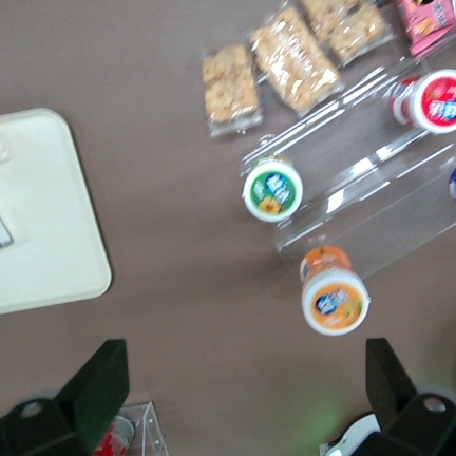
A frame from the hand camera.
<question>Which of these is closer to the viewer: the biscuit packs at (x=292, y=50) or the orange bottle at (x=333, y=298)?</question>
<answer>orange bottle</answer>
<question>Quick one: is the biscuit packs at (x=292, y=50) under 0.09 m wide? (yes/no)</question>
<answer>Yes.</answer>
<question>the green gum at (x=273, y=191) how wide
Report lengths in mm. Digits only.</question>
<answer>55</answer>
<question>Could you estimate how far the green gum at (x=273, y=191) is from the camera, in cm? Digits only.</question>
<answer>38.1</answer>
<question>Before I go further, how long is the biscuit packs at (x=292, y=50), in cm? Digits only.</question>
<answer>11.1</answer>
